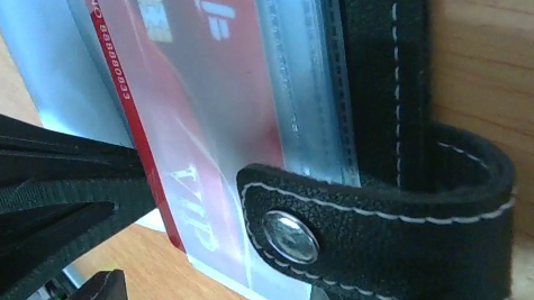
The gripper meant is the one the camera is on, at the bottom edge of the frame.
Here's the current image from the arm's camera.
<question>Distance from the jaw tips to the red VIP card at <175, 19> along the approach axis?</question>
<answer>about 1.3 cm</answer>
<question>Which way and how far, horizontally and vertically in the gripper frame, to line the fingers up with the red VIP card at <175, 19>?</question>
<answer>left: 0.8 cm and up: 5.6 cm</answer>
